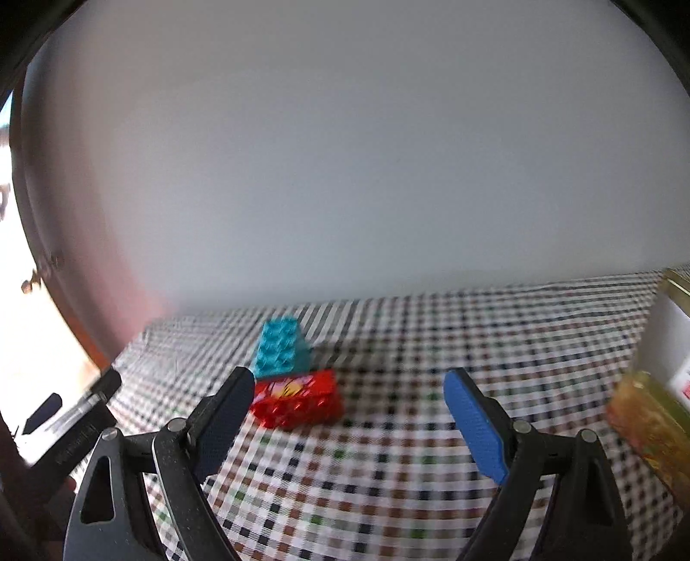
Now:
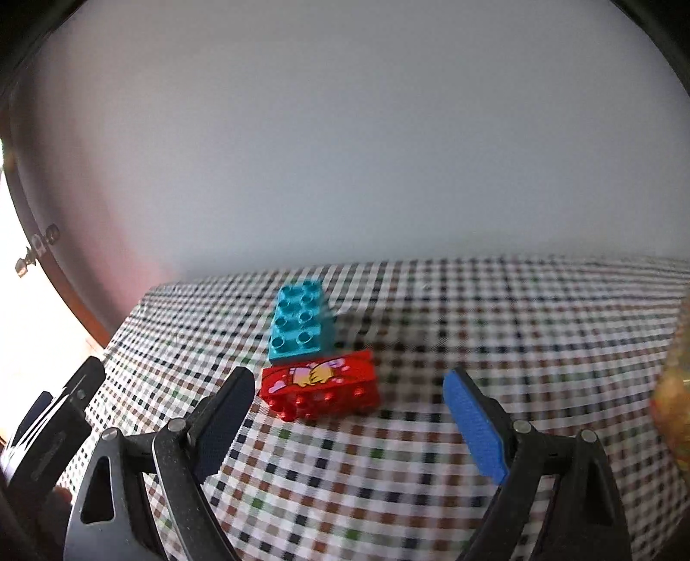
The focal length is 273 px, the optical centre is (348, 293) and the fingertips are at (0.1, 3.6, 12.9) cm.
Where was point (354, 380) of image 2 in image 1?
[318, 393]
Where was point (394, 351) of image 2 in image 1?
[357, 374]
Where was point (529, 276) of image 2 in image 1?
[485, 306]
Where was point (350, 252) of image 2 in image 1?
[330, 290]
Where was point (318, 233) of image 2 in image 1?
[300, 273]
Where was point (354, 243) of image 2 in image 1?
[331, 283]
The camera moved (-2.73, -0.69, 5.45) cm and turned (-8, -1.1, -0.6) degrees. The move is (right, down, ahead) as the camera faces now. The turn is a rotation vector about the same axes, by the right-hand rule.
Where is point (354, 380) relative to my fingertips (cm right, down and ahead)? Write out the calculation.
In image 1: (318, 393)
Lens distortion: too large to triangulate
Depth by eye ≈ 18.0 cm
Right of the camera ≈ 0.4 cm
Down from the camera ≈ 5.9 cm
Offset = (right, down, depth) - fingertips = (0.4, 5.9, 18.0) - (0.1, 3.6, 12.9) = (0.3, 2.3, 5.1) cm
If I closed now, would that point be between the fingertips? no
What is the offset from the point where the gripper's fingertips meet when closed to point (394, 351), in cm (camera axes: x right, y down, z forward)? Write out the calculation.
In image 1: (357, 374)
Lens distortion: small
Corrected for the turn = (357, 374) rotated by (8, 1.1, 0.6) degrees = (361, 334)
Shift in x = 361 - 394 = -33 px
Pixels from centre = 361 - 348 = 13 px
Depth = (focal length * move right - pixels from centre * move ahead) / shift = (273 * (-2.73) - 13 * 5.45) / (-33) = (-745.29 - 70.85) / (-33) = -816.14 / (-33) = 24.7 cm
Right of the camera ≈ 4.2 cm
Down from the camera ≈ 5.4 cm
Offset = (right, down, depth) - fingertips = (4.2, 5.4, 24.7) - (0.1, 3.6, 12.9) = (4.1, 1.8, 11.8) cm
If I closed now, would that point be between the fingertips? no
